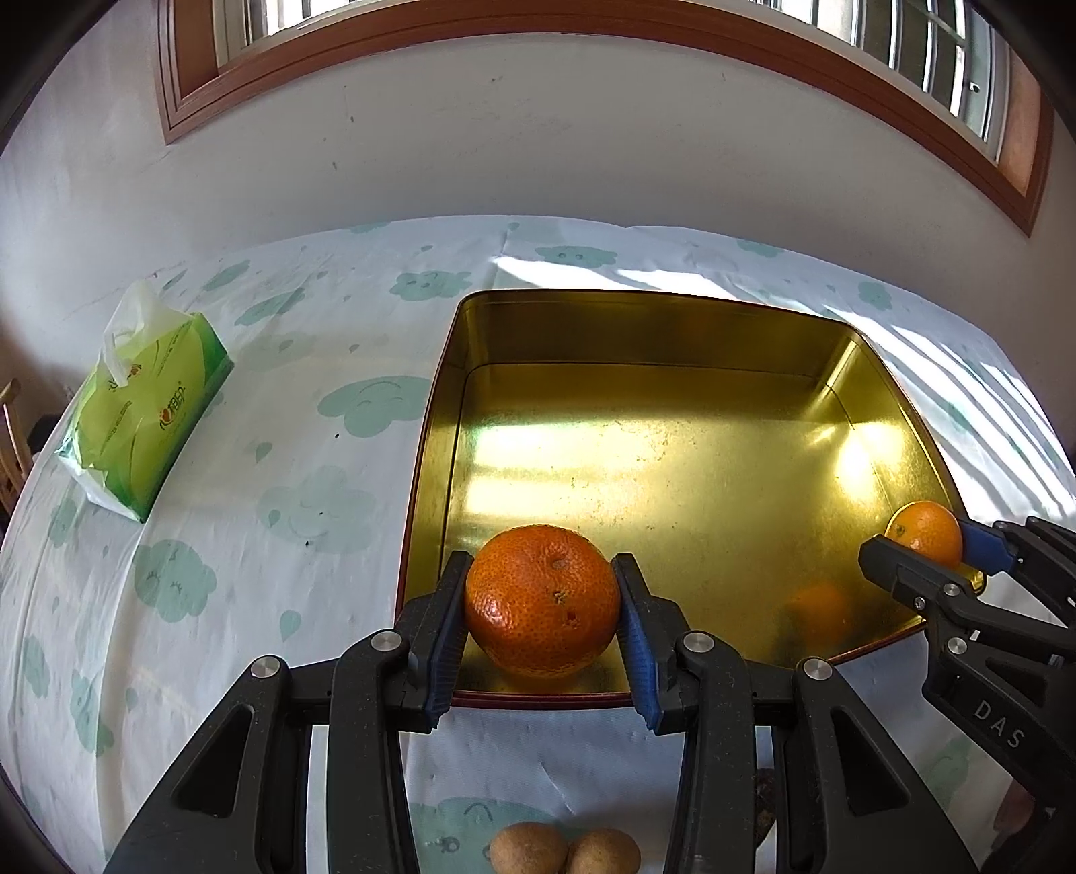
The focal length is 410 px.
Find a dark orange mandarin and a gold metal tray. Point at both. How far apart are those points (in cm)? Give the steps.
Dark orange mandarin: pixel (544, 600), depth ≈ 9.1 cm
Gold metal tray: pixel (673, 337), depth ≈ 21.4 cm
Offset across the image ≈ 12.2 cm
Depth offset = 21.4 - 9.1 = 12.3 cm
Total distance = sqrt(offset across the image^2 + depth offset^2) = sqrt(12.2^2 + 12.3^2) = 17.3 cm
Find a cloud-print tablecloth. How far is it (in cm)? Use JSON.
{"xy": [283, 437], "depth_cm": 19.8}
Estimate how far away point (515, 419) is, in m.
0.205
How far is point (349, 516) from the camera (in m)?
0.170
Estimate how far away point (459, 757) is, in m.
0.113
